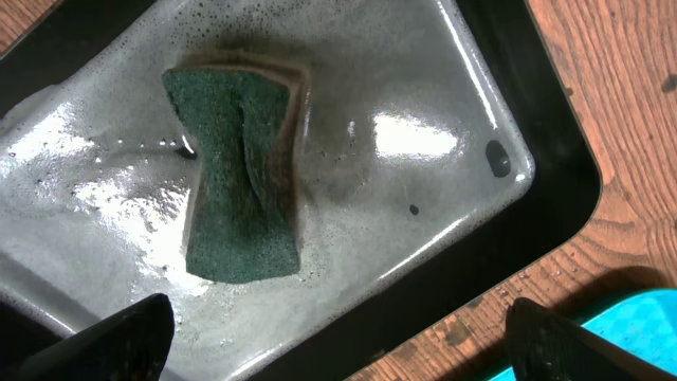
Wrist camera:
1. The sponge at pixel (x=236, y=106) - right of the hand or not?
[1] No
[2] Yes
1
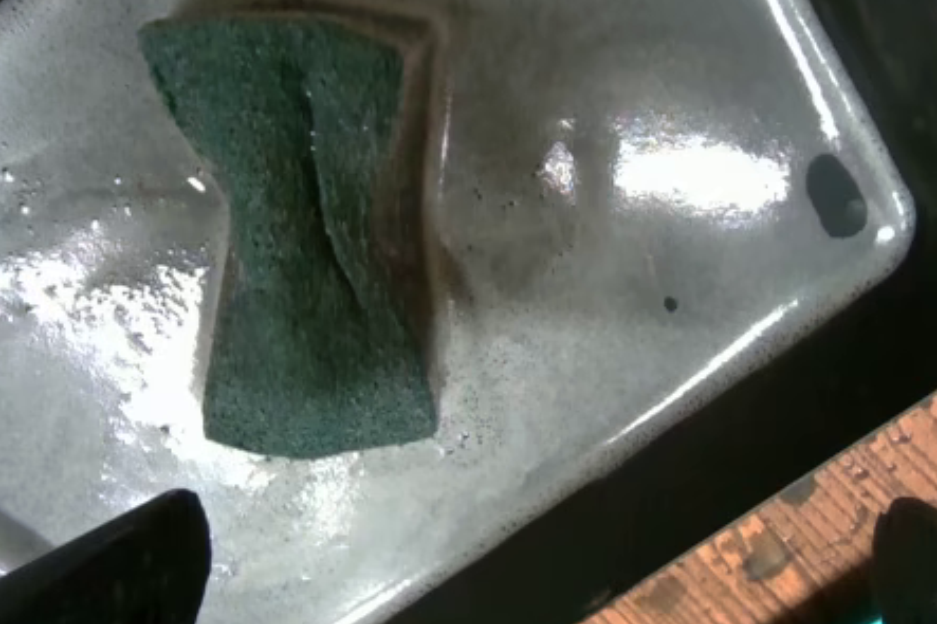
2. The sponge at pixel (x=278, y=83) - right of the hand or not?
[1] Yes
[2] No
2
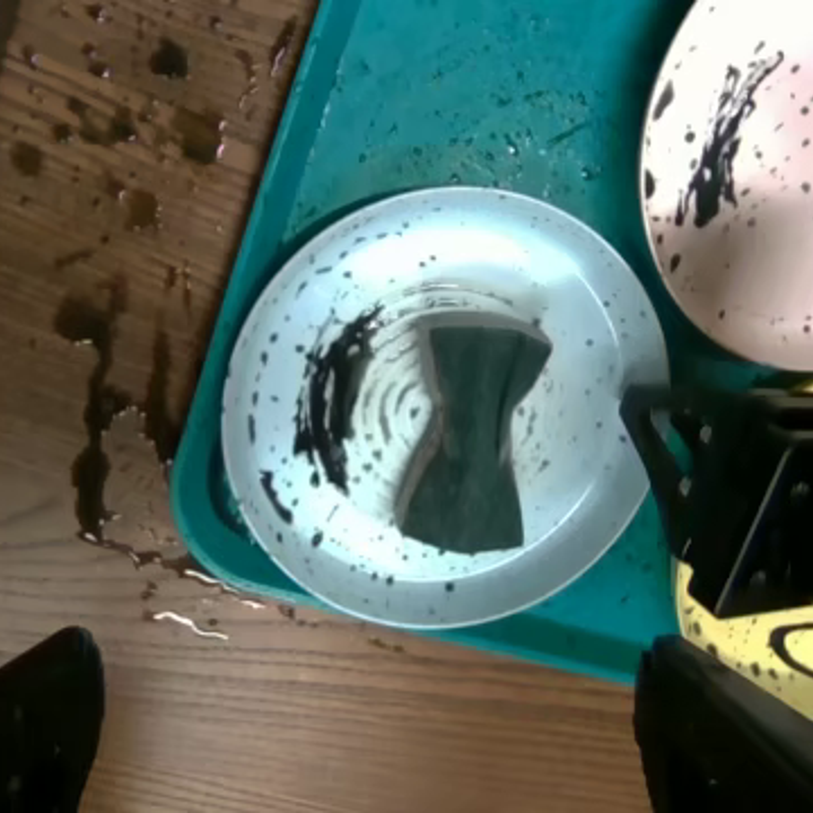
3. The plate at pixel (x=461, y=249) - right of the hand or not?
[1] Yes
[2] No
1
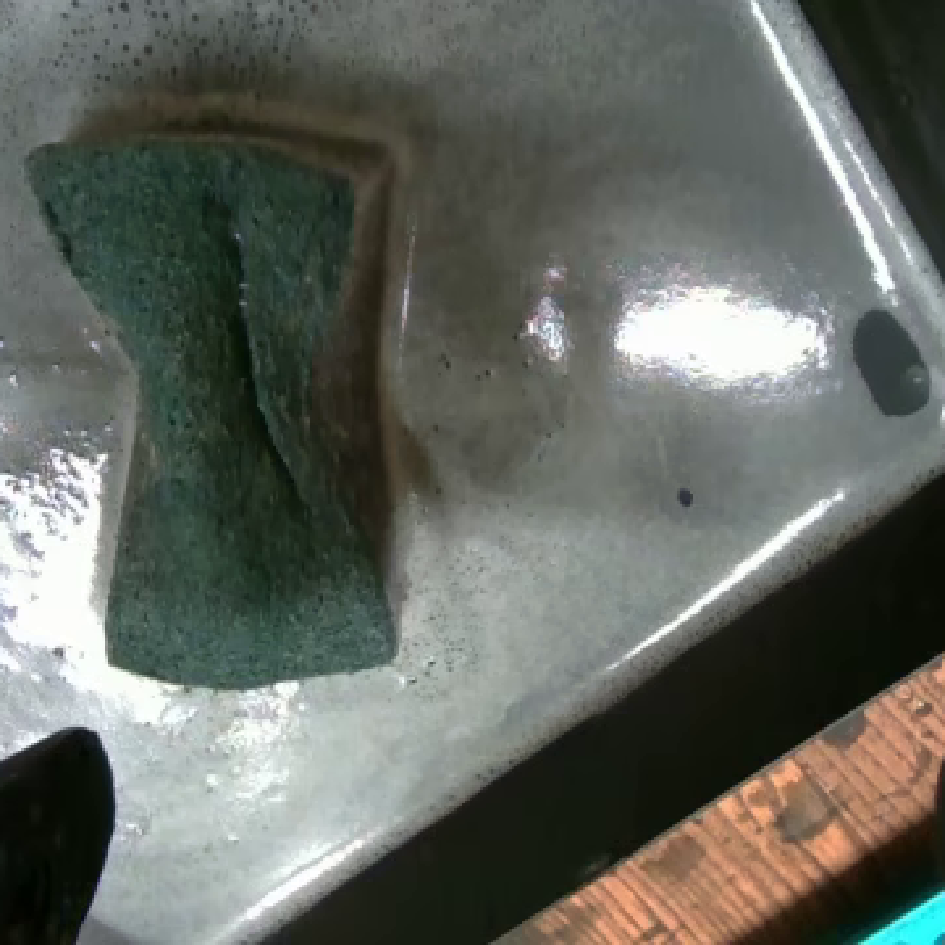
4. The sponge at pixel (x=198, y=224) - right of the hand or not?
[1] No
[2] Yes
1
